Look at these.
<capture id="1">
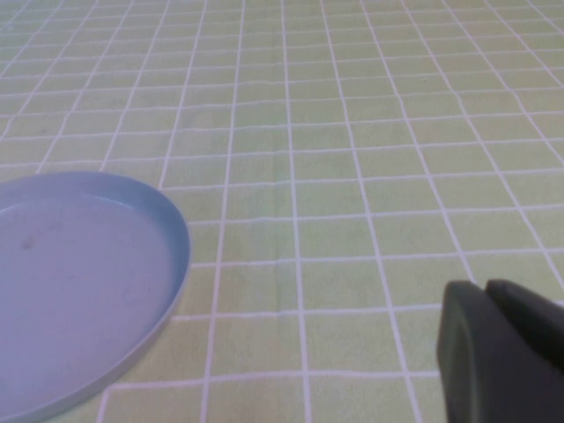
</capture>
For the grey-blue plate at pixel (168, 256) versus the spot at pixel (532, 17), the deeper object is the spot at pixel (532, 17).
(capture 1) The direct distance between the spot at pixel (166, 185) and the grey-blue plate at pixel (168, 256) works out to 7.4 cm.
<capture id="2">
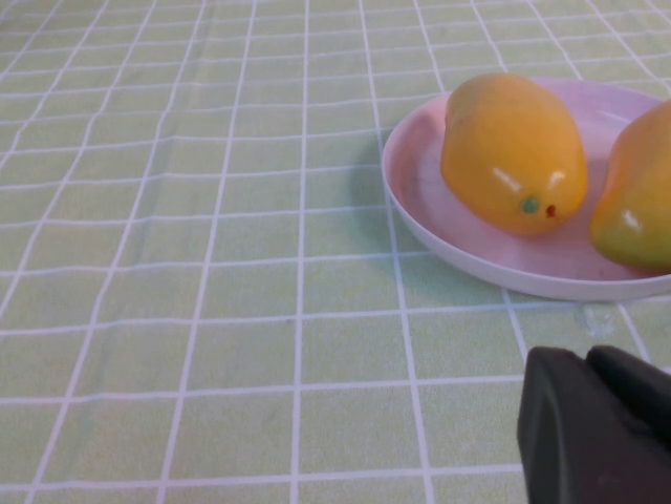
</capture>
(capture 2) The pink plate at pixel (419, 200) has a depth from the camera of 35.2 cm.
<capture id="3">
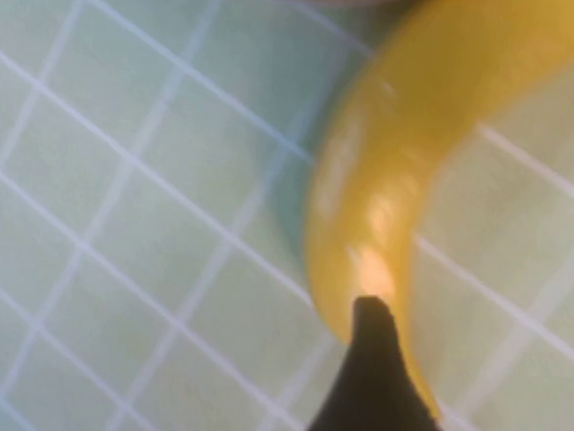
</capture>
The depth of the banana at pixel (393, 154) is 17.8 cm.
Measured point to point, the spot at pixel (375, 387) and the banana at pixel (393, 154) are 10.9 cm apart.
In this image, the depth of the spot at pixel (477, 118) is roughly 17.6 cm.
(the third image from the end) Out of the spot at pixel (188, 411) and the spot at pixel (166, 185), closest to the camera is the spot at pixel (188, 411).
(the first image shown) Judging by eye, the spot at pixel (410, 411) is 24.5 cm from the camera.
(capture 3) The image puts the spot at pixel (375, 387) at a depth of 8.0 cm.
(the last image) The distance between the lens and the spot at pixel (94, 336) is 24.2 cm.
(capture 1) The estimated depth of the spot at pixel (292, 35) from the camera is 56.5 cm.
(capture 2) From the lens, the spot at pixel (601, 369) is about 10.1 cm away.
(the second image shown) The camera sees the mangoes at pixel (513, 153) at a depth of 28.9 cm.
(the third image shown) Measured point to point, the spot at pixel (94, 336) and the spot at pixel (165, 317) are 3.4 cm apart.
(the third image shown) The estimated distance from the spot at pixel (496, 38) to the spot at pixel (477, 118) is 2.3 cm.
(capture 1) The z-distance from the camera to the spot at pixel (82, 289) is 30.3 cm.
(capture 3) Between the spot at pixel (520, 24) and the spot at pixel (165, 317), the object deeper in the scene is the spot at pixel (165, 317).
